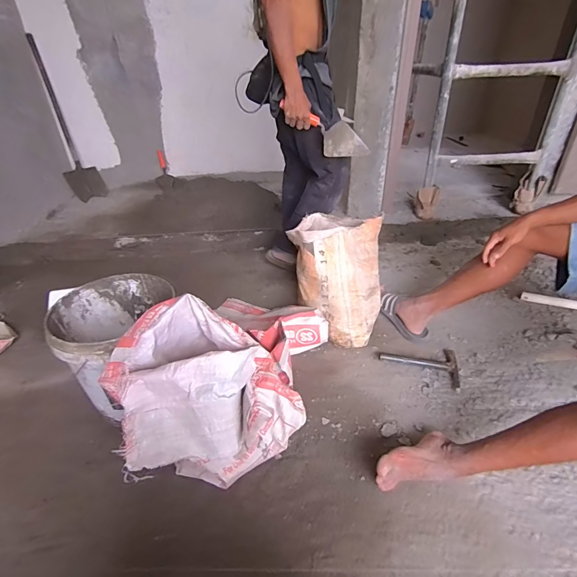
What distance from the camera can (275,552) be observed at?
0.72 metres

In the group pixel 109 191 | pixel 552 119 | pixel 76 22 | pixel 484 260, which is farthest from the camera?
pixel 109 191

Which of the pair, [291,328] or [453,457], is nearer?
[453,457]

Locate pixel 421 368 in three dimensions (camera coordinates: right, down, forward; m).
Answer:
(0.413, 0.249, 1.115)

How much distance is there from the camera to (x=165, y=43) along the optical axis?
2.17 meters

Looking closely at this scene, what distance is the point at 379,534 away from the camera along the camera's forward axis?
74.1cm

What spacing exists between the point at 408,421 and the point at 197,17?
2442 mm

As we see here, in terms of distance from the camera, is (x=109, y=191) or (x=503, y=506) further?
(x=109, y=191)

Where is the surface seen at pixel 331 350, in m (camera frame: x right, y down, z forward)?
(0.143, 0.207, 1.195)

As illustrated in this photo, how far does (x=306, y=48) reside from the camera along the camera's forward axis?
1115 millimetres

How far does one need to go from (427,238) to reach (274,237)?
78.5cm

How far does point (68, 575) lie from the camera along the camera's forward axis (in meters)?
0.70

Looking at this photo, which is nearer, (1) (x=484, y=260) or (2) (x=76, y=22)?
(1) (x=484, y=260)

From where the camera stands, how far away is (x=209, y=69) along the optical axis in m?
2.32

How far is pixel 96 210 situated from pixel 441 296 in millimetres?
2158

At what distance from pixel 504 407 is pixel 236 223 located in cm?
170.0

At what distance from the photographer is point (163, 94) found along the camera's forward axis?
7.614 feet

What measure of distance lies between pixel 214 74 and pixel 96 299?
1971 mm

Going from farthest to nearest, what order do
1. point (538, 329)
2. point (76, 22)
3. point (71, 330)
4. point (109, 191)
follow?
point (109, 191) → point (76, 22) → point (538, 329) → point (71, 330)

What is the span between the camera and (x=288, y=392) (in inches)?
36.38

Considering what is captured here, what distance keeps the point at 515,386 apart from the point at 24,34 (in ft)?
9.40

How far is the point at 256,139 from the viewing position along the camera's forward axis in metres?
2.55

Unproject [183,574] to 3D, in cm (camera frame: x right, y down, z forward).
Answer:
(-20.5, 56.0, 69.9)
